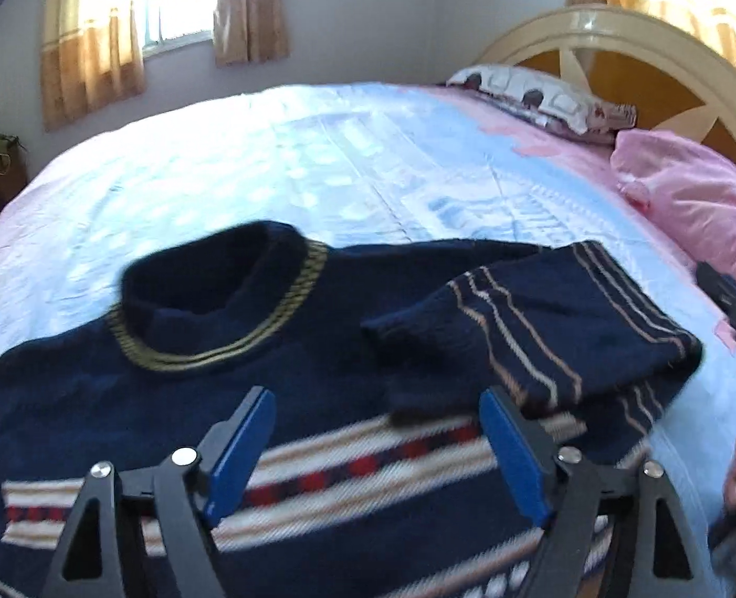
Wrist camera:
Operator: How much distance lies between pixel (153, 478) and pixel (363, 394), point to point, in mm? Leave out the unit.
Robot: 116
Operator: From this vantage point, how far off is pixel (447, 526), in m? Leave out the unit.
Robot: 0.115
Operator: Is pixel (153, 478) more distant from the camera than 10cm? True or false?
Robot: false
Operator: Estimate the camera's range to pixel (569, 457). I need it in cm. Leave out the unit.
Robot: 6.6
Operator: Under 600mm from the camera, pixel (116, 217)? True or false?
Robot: true
